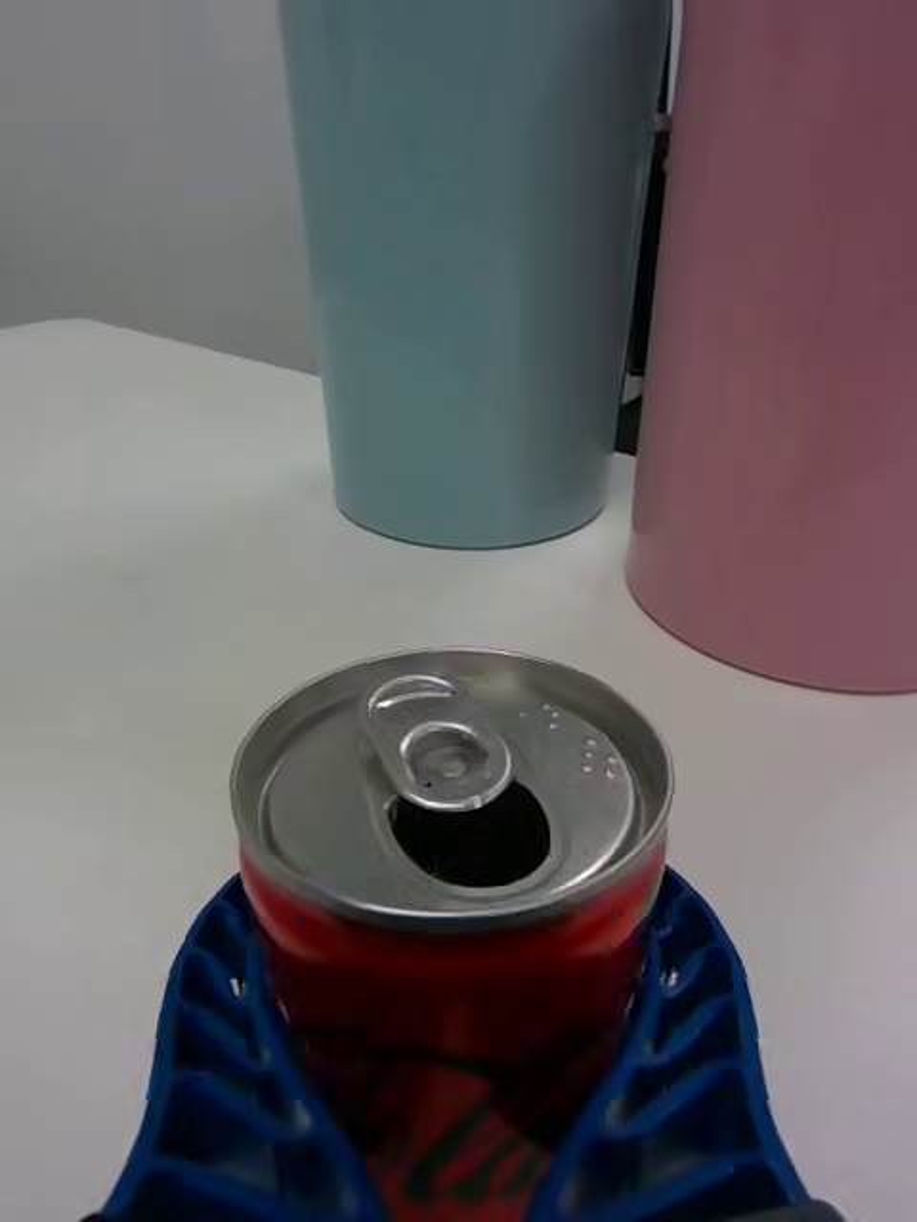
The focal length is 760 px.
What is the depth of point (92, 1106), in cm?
15.4
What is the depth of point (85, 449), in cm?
47.4
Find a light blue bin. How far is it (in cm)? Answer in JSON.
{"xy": [472, 222], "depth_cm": 27.9}
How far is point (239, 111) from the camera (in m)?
1.403
